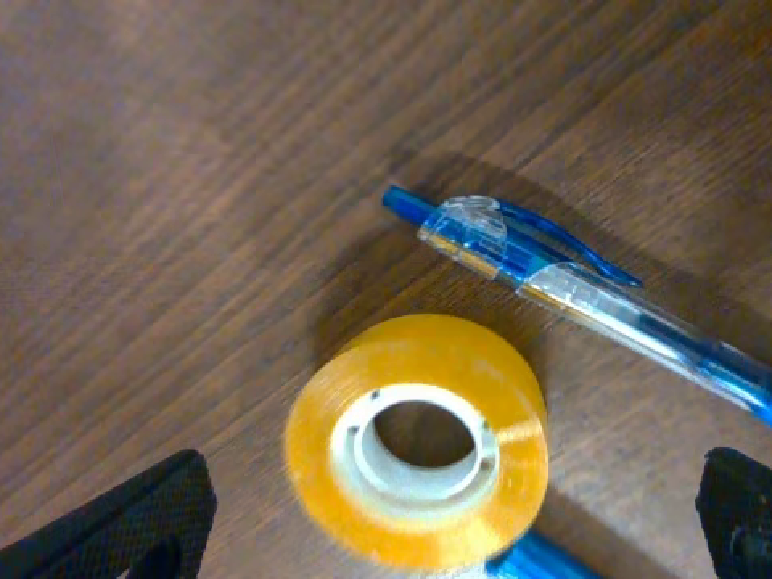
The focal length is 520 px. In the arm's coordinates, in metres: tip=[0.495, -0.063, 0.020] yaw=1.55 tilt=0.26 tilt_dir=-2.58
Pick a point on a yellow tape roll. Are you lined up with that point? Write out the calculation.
Yellow tape roll: at (427, 520)
Going straight down, the gripper lands at: (467, 435)
Gap right in the picture ~ -0.009 m
Gap up in the picture ~ -0.020 m
Picture right, in the arm's axes = (cos(yaw), sin(yaw)) = (cos(1.55), sin(1.55)) = (0.021, 1.000)
Picture up, in the arm's axes = (-sin(yaw), cos(yaw)) = (-1.000, 0.021)
Move = gap right * picture right + gap up * picture up = -0.009 * (0.021, 1.000) + (-0.020) * (-1.000, 0.021) = (0.020, -0.009) m
Goal = tip + move = (0.495, -0.063) + (0.020, -0.009) = (0.515, -0.072) m
Length of the move = sqrt(0.020**2 + (-0.009)**2) = 0.022 m
Lined up (within 0.02 m)? 0.022 >= 0.02, so no
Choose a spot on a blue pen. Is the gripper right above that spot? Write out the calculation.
Blue pen: at (484, 232)
Going straight down, the gripper lands at: (467, 435)
Gap right in the picture ~ 0.002 m
Gap up in the picture ~ 0.041 m
Picture right, in the arm's axes = (cos(yaw), sin(yaw)) = (cos(1.55), sin(1.55)) = (0.021, 1.000)
Picture up, in the arm's axes = (-sin(yaw), cos(yaw)) = (-1.000, 0.021)
Move = gap right * picture right + gap up * picture up = 0.002 * (0.021, 1.000) + 0.041 * (-1.000, 0.021) = (-0.041, 0.003) m
Goal = tip + move = (0.495, -0.063) + (-0.041, 0.003) = (0.454, -0.060) m
Length of the move = sqrt((-0.041)**2 + 0.003**2) = 0.041 m
Lined up (within 0.02 m)? 0.041 >= 0.02, so no
